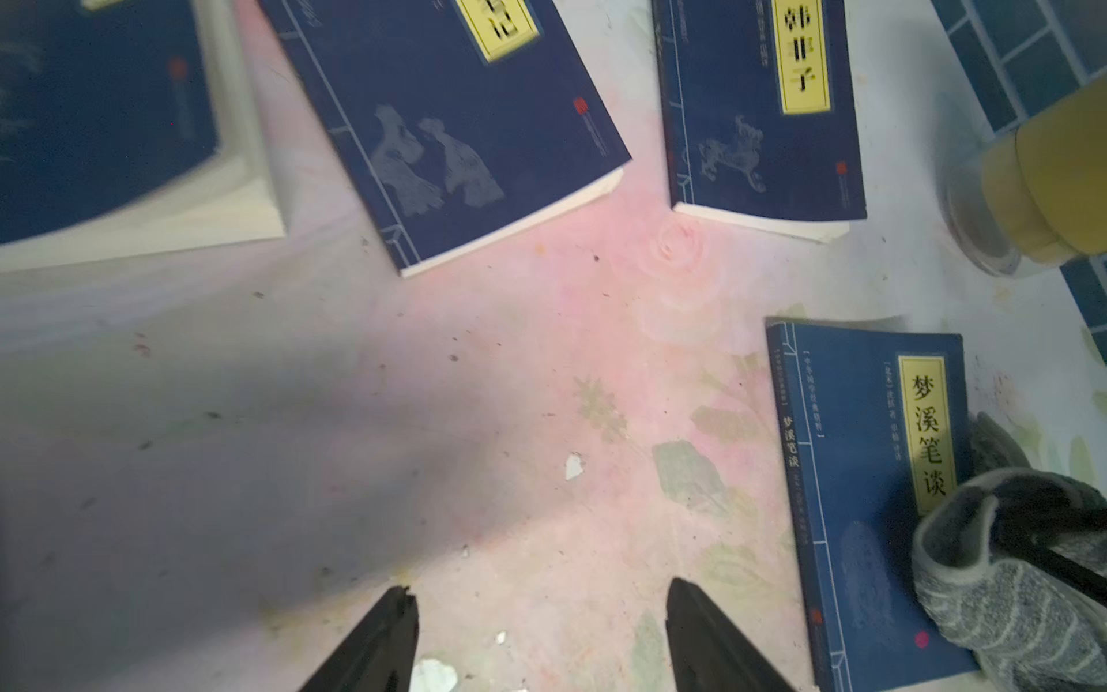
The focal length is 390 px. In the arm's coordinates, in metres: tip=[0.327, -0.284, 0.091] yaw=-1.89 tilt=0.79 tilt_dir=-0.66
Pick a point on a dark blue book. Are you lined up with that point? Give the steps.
Dark blue book: at (751, 59)
Going straight down, the gripper lands at: (485, 545)
Offset right in the image ≈ 0.165 m
Offset up in the image ≈ 0.280 m
Image right, in the arm's axes = (cos(yaw), sin(yaw)) = (cos(-1.89), sin(-1.89)) = (-0.314, -0.949)
Image up, in the arm's axes = (-sin(yaw), cos(yaw)) = (0.949, -0.314)
Move = offset right · image right + offset up · image up = 0.165 · (-0.314, -0.949) + 0.280 · (0.949, -0.314) = (0.214, -0.245) m
Goal = tip + move = (0.327, -0.284) + (0.214, -0.245) = (0.541, -0.529) m
Distance to move = √(0.214² + (-0.245)²) = 0.325 m
Lined up (within 0.02 m)? 0.325 ≥ 0.02, so no
